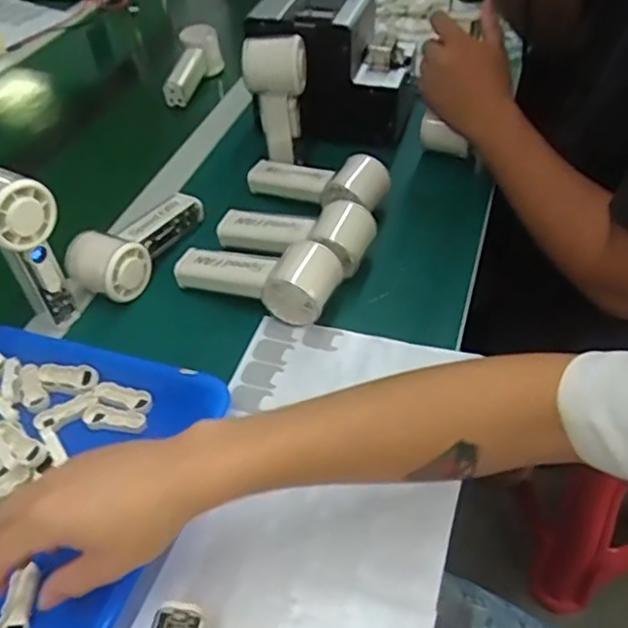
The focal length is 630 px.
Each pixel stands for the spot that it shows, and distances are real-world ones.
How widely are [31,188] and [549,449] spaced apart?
1.378ft

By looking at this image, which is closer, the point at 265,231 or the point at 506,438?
the point at 506,438

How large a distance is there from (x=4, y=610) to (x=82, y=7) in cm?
112.4

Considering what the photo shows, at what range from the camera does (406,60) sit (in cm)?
76.3

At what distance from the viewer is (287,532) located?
438mm

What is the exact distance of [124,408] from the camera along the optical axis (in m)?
0.509

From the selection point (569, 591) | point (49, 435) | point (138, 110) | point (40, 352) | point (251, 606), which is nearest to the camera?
point (251, 606)

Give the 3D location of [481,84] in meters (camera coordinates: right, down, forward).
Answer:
(0.168, -0.230, 0.633)

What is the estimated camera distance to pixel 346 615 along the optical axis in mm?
391

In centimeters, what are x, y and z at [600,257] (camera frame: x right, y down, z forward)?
(24.5, -4.8, 53.8)

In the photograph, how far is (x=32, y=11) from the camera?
1.177 meters

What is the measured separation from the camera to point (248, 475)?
35.1 cm

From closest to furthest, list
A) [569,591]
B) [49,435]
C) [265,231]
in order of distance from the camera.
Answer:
[49,435], [265,231], [569,591]

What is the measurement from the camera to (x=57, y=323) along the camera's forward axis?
0.582 m

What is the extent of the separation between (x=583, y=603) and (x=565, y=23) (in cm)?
88.7

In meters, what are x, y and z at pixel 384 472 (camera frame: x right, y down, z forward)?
(0.040, 0.091, 0.362)

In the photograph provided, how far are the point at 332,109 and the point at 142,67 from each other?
0.874 m

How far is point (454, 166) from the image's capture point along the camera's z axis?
2.415 ft

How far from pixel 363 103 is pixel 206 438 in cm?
51.1

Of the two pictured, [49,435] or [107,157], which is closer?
[49,435]

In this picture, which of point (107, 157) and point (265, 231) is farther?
point (107, 157)

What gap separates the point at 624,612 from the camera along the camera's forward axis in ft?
3.370

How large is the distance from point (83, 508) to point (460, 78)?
1.746 feet
